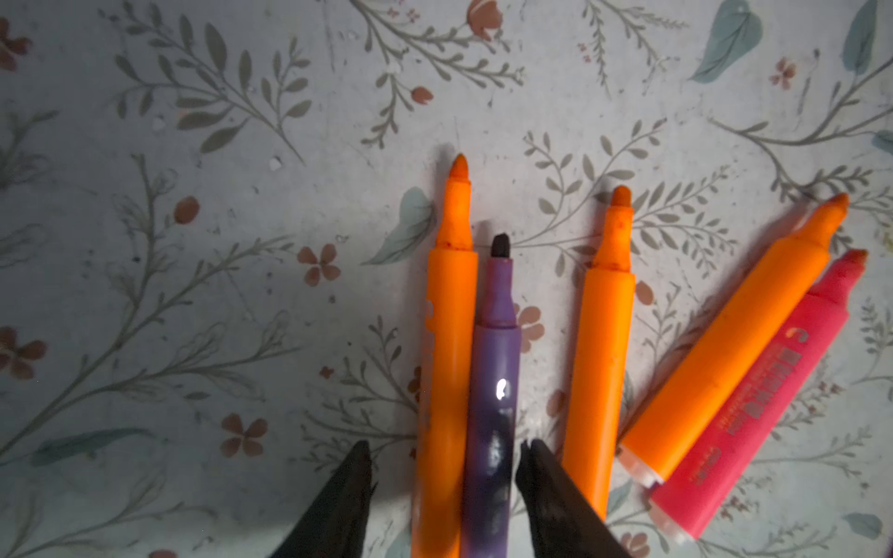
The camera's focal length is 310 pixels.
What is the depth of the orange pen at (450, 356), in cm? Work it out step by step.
Actual size ≈ 1.4 cm
Edges: (423, 355), (470, 358)
Size in the image = √((470 - 423)² + (358 - 355)²) = 47 px
Depth = focal length · actual size / size in the image = 310 · 1.4 / 47 = 9.2 cm
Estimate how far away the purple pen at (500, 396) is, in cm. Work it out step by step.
Actual size ≈ 1.4 cm
Edges: (469, 395), (517, 398)
Size in the image = √((517 - 469)² + (398 - 395)²) = 48 px
Depth = focal length · actual size / size in the image = 310 · 1.4 / 48 = 9.0 cm
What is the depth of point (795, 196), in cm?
12.1
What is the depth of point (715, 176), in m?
0.115
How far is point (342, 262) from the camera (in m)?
0.097
